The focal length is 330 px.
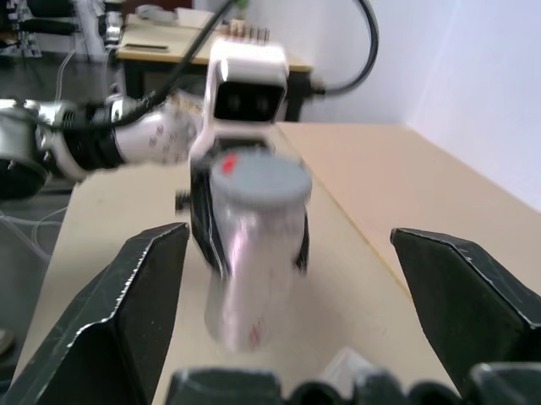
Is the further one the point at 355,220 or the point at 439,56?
the point at 439,56

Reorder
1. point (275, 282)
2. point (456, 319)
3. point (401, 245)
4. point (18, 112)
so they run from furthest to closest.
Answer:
1. point (18, 112)
2. point (275, 282)
3. point (401, 245)
4. point (456, 319)

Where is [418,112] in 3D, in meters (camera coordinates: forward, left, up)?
(0.847, -0.389, 0.231)

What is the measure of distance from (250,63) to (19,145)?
0.20 metres

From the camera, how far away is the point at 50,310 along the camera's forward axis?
0.30 m

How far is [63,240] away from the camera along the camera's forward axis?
1.209ft

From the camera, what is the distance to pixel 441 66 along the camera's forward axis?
777 mm

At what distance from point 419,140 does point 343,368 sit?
717 mm

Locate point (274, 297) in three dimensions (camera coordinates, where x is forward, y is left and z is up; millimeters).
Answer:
(169, -4, -48)

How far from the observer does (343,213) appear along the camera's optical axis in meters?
0.50

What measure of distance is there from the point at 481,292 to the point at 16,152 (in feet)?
1.01

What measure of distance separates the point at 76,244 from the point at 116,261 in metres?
0.35

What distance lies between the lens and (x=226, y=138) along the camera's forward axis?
219mm

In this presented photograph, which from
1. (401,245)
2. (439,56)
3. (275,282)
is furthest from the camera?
(439,56)

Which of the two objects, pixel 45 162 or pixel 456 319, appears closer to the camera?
pixel 456 319

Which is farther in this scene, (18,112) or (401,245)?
(18,112)

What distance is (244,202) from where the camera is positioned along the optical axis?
0.479ft

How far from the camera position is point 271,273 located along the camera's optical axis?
16.2cm

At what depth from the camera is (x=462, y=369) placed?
0.235 feet

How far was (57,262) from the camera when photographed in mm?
343

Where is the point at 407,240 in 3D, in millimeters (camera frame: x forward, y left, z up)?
(95, -40, -11)

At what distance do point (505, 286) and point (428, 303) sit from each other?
0.02 meters
